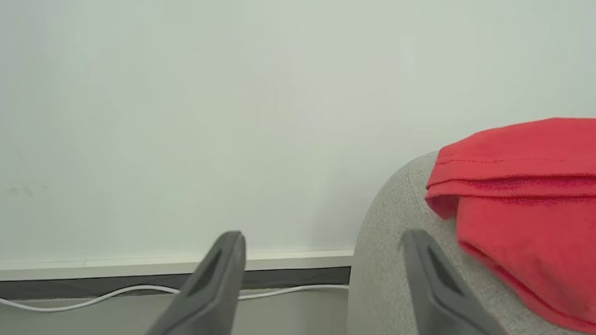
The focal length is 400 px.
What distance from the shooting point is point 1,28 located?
419 mm

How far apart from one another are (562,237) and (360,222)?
0.40 meters

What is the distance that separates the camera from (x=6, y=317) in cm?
55.3

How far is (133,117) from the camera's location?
18.53 inches

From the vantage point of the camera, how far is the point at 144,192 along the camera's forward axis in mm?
519

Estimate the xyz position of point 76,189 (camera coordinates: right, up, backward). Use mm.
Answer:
(-279, -28, -513)

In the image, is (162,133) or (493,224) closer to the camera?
(493,224)

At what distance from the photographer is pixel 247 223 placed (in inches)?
21.55

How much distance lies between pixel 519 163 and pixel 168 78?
372mm

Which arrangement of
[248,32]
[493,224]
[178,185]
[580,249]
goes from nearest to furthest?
[580,249] → [493,224] → [248,32] → [178,185]

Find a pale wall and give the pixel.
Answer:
(114, 41)

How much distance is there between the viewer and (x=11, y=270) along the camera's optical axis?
56.0 centimetres

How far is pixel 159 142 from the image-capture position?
1.597 ft

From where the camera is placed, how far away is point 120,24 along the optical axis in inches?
16.63

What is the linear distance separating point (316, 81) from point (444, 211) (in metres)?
0.26

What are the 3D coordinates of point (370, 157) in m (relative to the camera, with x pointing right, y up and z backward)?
(0.092, 0.012, -0.505)

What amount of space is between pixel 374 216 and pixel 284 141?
193 mm

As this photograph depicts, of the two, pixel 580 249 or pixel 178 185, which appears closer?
pixel 580 249

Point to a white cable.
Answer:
(114, 293)
